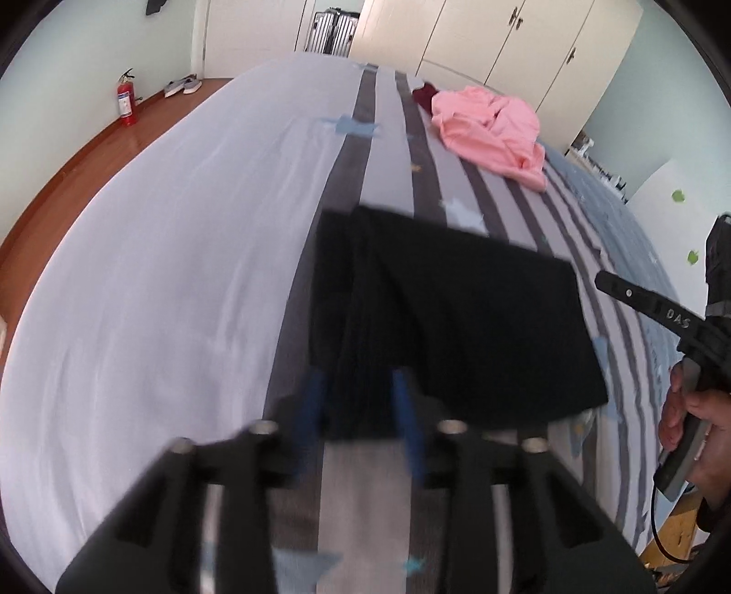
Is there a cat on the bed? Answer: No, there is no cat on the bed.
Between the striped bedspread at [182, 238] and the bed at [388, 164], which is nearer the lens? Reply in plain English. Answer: Pretty sure it's the striped bedspread.
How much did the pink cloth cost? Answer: I can't tell the pink cloth's price from the photo.
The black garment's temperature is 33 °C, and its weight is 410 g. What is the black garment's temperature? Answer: 33 °C
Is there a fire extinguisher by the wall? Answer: Yes, a red one.
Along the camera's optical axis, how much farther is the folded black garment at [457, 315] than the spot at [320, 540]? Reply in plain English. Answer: By about 8.8 centimetres.
